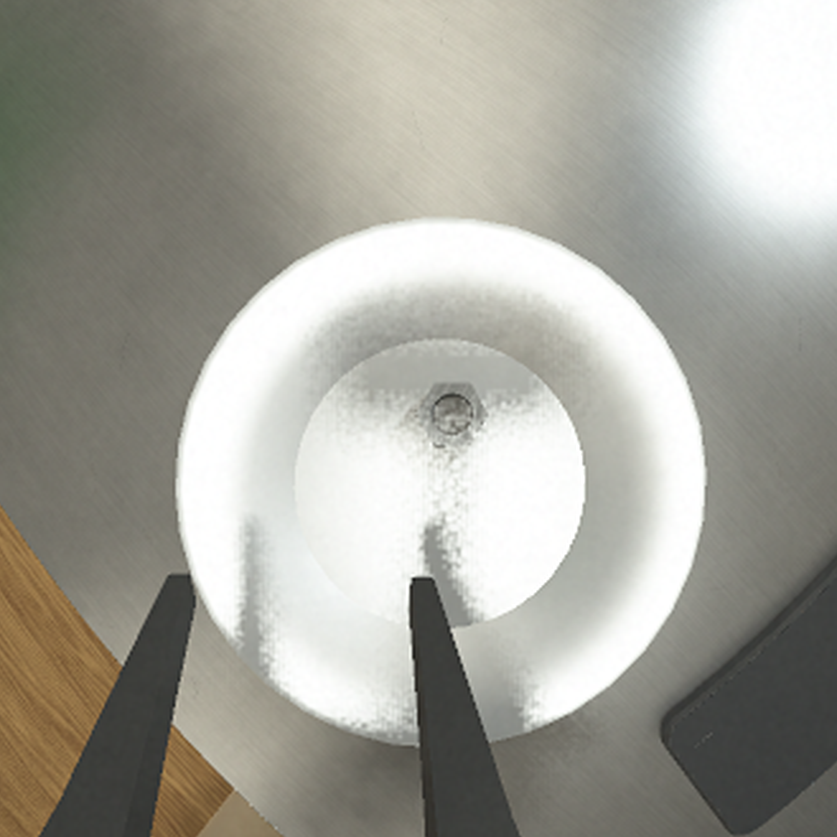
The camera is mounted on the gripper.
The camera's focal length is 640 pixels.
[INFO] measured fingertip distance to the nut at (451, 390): 8.2 centimeters
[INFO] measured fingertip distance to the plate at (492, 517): 8.1 centimeters
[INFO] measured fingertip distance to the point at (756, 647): 15.7 centimeters
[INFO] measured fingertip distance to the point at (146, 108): 20.6 centimeters
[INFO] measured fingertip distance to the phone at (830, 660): 18.7 centimeters
